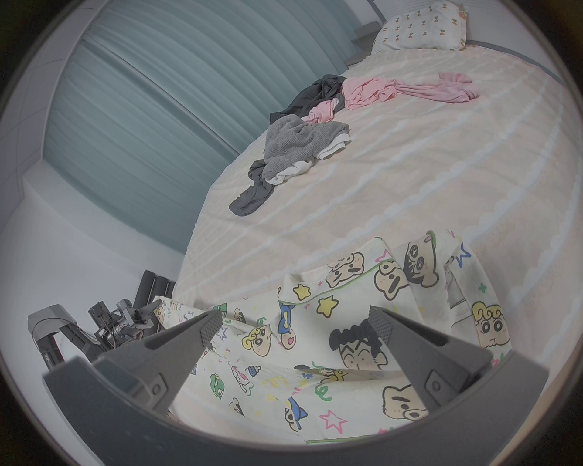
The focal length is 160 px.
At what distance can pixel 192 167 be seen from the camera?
132.5cm

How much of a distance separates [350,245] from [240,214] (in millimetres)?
352

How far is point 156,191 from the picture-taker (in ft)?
4.51

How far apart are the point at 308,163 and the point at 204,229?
589 millimetres

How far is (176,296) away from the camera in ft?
1.82

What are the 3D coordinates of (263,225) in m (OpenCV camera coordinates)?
(-0.062, -0.019, 0.350)

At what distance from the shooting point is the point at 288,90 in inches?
40.12

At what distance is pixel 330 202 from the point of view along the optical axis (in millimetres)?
253

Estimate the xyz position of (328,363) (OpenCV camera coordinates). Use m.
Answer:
(0.033, 0.113, 0.110)

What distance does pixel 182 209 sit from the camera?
5.331 ft

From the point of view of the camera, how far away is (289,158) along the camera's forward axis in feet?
1.10

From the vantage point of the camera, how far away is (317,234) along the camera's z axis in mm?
240

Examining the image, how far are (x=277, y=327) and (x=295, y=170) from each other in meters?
0.31

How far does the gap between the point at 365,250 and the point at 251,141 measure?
57.69 inches

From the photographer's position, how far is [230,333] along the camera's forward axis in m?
0.21

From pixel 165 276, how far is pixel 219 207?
174.1 cm

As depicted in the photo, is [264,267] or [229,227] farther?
[229,227]

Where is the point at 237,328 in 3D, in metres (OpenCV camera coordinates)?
(-0.084, 0.148, 0.217)

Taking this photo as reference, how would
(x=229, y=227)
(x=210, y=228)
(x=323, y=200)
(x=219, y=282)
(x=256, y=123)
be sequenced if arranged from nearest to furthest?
(x=323, y=200), (x=219, y=282), (x=229, y=227), (x=210, y=228), (x=256, y=123)

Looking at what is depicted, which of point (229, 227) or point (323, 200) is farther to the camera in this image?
point (229, 227)

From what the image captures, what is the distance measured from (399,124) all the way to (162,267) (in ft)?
8.07

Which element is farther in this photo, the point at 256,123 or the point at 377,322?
the point at 256,123

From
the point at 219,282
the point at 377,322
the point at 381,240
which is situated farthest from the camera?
the point at 219,282
